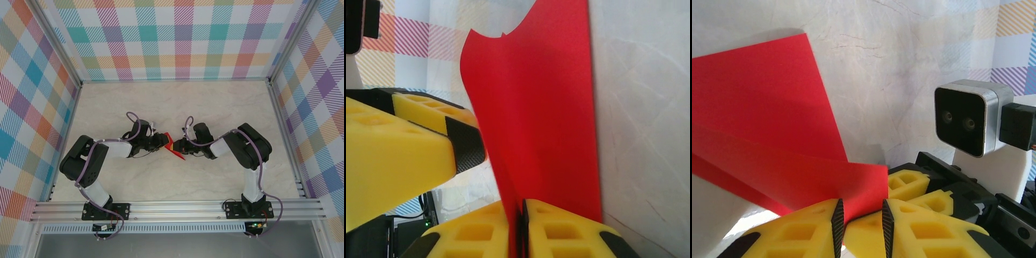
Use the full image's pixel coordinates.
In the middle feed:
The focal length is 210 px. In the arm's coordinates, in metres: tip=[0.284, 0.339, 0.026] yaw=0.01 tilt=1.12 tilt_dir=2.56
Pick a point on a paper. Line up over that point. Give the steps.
Paper: at (545, 108)
Spot straight below the gripper: (518, 209)
Error right in the picture ≈ 0.001 m
Error up in the picture ≈ 0.046 m
Picture right, in the arm's axes = (cos(yaw), sin(yaw)) = (cos(0.01), sin(0.01)) = (1.000, 0.010)
Picture up, in the arm's axes = (-sin(yaw), cos(yaw)) = (-0.010, 1.000)
Move = error right · picture right + error up · picture up = 0.001 · (1.000, 0.010) + 0.046 · (-0.010, 1.000) = (0.001, 0.046) m
New position = tip + move = (0.284, 0.339) + (0.001, 0.046) = (0.285, 0.385) m
Distance to move = √(0.001² + 0.046²) = 0.046 m
Already lined up (within 0.02 m)? 0.046 ≥ 0.02, so no
